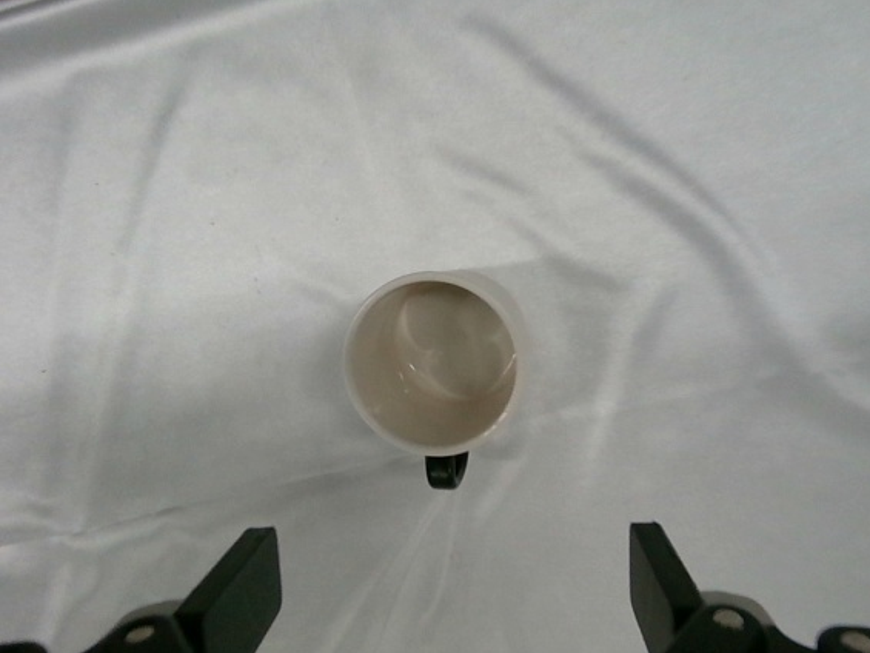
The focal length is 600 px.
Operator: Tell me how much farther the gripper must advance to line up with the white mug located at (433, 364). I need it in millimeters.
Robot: The white mug located at (433, 364) is 223 millimeters ahead.
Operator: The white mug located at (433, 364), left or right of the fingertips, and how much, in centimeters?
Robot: Should be 2.8 centimeters left.
